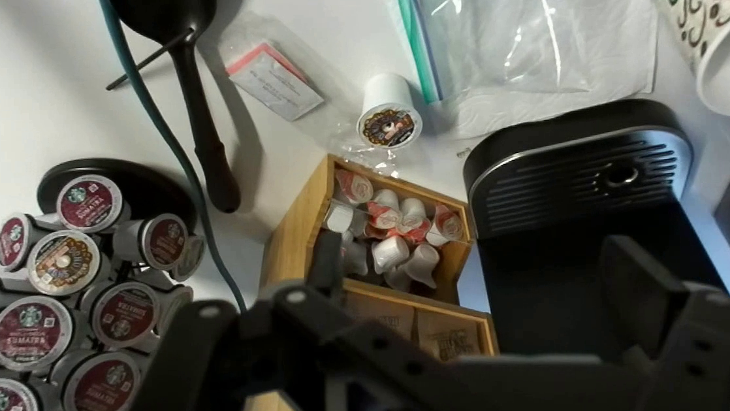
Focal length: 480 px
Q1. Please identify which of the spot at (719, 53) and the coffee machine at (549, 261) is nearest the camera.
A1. the spot at (719, 53)

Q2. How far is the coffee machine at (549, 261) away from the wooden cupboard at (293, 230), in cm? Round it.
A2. around 26 cm

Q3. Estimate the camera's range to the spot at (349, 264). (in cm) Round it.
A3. around 48 cm

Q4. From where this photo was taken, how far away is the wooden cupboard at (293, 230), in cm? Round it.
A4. around 47 cm

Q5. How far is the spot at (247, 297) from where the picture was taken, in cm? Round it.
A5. around 66 cm

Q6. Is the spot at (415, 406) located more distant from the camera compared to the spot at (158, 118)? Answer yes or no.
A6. no

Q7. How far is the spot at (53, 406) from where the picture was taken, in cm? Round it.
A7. around 33 cm

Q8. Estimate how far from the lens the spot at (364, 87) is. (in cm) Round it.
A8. around 39 cm

